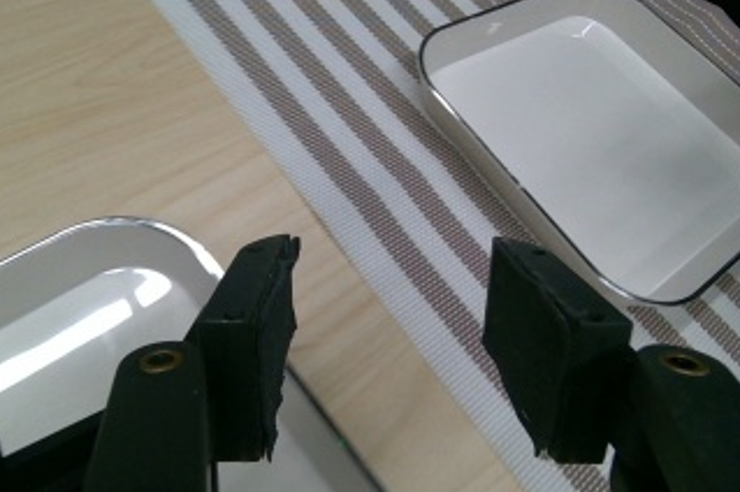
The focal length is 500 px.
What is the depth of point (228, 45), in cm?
22.4
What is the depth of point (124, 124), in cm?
19.5
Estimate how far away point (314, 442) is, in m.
0.15
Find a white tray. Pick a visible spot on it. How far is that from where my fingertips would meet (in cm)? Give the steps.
Where the fingertips would meet: at (396, 281), depth ≈ 11.2 cm
White tray: at (648, 170), depth ≈ 23.6 cm
Ahead = object depth - fingertip depth = 23.6 - 11.2 = 12.4 cm
Right of the fingertips ≈ 13.2 cm
Down from the fingertips ≈ -4.5 cm
Distance = √(ahead² + right² + down²) = √(12.4² + 13.2² + (-4.5)²) = 18.7 cm
